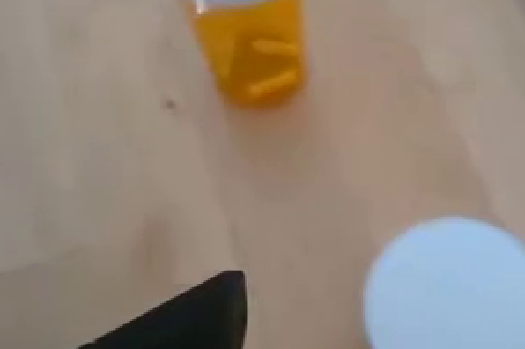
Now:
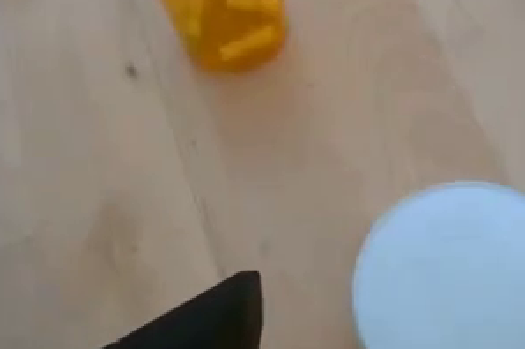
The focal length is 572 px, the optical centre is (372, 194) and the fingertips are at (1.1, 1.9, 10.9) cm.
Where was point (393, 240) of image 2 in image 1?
[398, 263]
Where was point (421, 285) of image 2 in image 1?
[419, 299]
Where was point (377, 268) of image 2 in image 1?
[387, 287]
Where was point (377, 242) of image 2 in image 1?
[385, 265]
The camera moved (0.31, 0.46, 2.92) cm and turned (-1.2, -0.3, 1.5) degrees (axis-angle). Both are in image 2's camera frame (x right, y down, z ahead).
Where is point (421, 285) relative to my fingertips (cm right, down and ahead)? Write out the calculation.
In image 1: (419, 299)
Lens distortion: small
Without the rotation = (419, 299) rotated by (1.2, 0.3, -1.5) degrees = (424, 285)
Parallax in x = 424 - 421 = 3 px, too small to triangulate
Estimated depth ≈ 10.1 cm
Right of the camera = (x - centre x) · depth / focal length = (421 - 372) · 10.1 / 572 = 0.9 cm
Down from the camera = (y - centre y) · depth / focal length = (285 - 194) · 10.1 / 572 = 1.6 cm
From the fingertips = (right, down, depth) - fingertips = (0.9, 1.6, 10.1) - (1.1, 1.9, 10.9) = (-0.2, -0.3, -0.8) cm
If I closed now, would that point be between the fingertips? yes
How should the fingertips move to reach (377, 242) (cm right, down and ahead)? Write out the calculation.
In image 1: (385, 265)
Lens distortion: small, but the shift is too small to rely on once the turn is undone
Estimated depth ≈ 10.4 cm
Right of the camera = (x - centre x) · depth / focal length = (377 - 372) · 10.4 / 572 = 0.1 cm
Down from the camera = (y - centre y) · depth / focal length = (242 - 194) · 10.4 / 572 = 0.9 cm
From the fingertips = (right, down, depth) - fingertips = (0.1, 0.9, 10.4) - (1.1, 1.9, 10.9) = (-1.0, -1.0, -0.5) cm
If I closed now, would that point be between the fingertips? maybe
